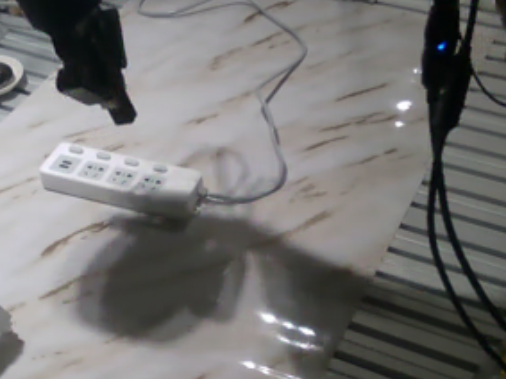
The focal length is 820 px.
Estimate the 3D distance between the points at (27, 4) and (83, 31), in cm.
5.8
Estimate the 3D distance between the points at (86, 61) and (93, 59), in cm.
1.2
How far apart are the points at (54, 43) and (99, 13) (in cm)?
7.0
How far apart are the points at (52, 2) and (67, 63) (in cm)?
5.6
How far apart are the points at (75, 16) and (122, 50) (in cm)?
10.0
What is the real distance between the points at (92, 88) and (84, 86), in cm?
1.2
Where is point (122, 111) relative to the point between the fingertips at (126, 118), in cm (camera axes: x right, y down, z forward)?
-0.1, -0.3, -2.1
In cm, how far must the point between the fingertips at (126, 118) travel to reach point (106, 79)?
6.2
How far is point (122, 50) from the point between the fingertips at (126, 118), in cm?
6.8
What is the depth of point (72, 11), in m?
0.730
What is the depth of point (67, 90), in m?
0.763
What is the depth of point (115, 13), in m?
0.821
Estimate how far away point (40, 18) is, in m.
0.736
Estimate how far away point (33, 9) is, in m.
0.730
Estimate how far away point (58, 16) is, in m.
0.730
